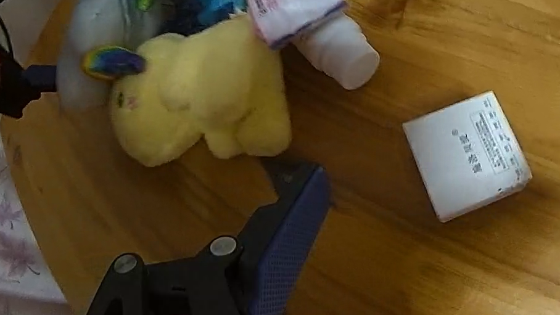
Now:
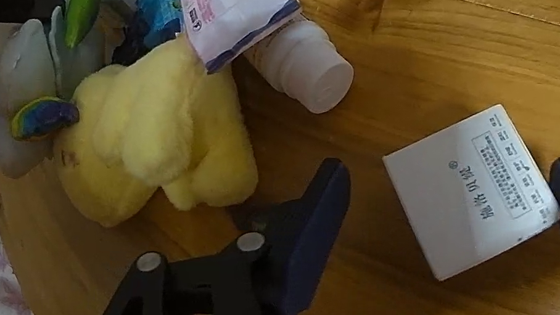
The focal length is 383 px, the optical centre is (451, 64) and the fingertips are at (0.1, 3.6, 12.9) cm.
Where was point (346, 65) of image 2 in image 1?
[375, 54]
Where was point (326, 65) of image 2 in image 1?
[359, 53]
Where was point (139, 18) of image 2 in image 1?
out of view
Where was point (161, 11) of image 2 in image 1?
out of view
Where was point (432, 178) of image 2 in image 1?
[438, 141]
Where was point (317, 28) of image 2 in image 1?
[353, 22]
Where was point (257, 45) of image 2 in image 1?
[307, 32]
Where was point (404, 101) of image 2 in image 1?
[417, 85]
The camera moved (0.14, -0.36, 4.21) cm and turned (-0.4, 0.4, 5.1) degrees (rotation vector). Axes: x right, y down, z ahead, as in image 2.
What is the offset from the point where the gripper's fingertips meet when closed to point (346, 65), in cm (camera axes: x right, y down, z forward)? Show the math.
Same point in image 1: (375, 54)
Lens distortion: too large to triangulate
Depth by eye ~ 14.2 cm
Right of the camera = (x - centre x) * depth / focal length = (346 - 451) * 14.2 / 383 = -3.9 cm
Down from the camera = (y - centre y) * depth / focal length = (65 - 64) * 14.2 / 383 = 0.0 cm
From the fingertips = (right, down, depth) - fingertips = (-3.9, 0.0, 14.2) - (0.1, 3.6, 12.9) = (-4.0, -3.6, 1.3) cm
If I closed now, would that point be between the fingertips? no
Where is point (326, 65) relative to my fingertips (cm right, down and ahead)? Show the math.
Same point in image 1: (359, 53)
Lens distortion: too large to triangulate
Depth by eye ~ 13.5 cm
Right of the camera ~ -4.6 cm
Down from the camera ~ 0.0 cm
From the fingertips = (right, down, depth) - fingertips = (-4.6, 0.0, 13.5) - (0.1, 3.6, 12.9) = (-4.7, -3.6, 0.6) cm
If I closed now, would that point be between the fingertips? no
